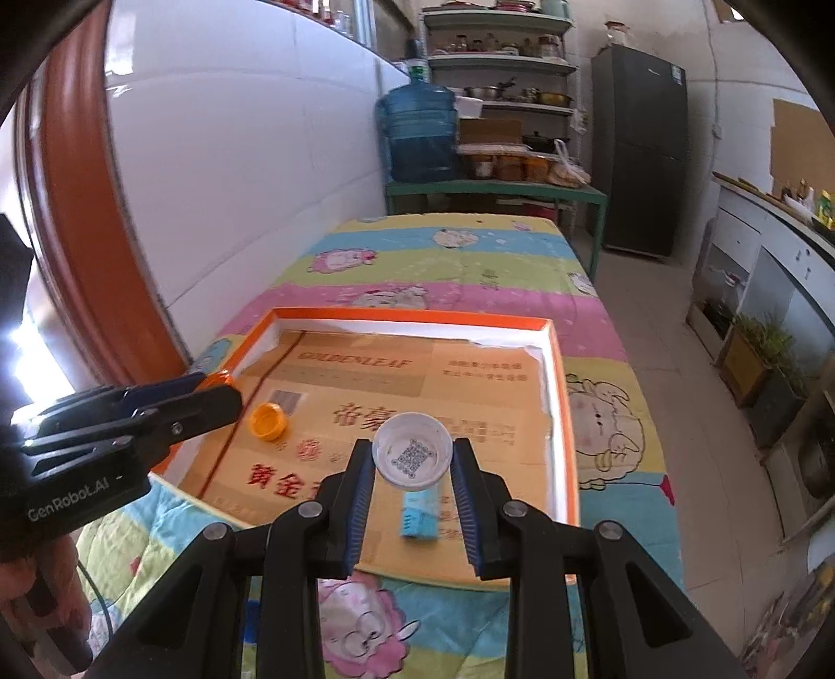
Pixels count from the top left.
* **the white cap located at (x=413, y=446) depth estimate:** 11.8 cm
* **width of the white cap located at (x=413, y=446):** 3.0 cm
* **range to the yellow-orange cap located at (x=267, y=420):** 24.0 cm
